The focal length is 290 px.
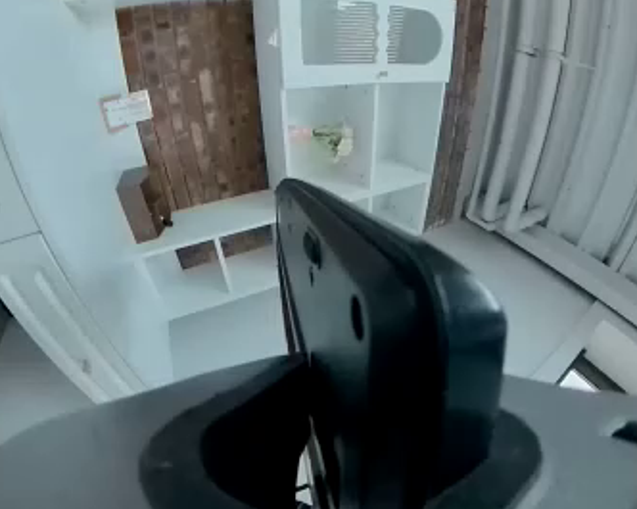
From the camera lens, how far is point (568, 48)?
971 millimetres

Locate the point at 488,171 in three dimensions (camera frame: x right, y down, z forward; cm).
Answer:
(103.6, -48.1, 155.7)

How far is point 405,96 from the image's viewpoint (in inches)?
42.44

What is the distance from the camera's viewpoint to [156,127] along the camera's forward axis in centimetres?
87.7

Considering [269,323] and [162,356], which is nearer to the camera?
[162,356]

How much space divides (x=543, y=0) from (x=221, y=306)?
83.19 inches

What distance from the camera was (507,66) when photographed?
46.62 inches

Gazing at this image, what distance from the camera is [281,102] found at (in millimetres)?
737

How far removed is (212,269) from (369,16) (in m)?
1.07

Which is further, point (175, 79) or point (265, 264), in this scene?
point (265, 264)

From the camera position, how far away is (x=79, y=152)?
51.4 centimetres

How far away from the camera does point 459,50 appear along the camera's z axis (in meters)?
1.19

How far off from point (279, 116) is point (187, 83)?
0.38 meters

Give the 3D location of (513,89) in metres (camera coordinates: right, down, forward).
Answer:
(0.984, -0.803, 1.136)

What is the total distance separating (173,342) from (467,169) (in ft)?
6.21

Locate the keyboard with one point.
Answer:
(373,356)

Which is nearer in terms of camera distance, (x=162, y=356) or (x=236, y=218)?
(x=162, y=356)

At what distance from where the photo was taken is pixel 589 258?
1.41 m
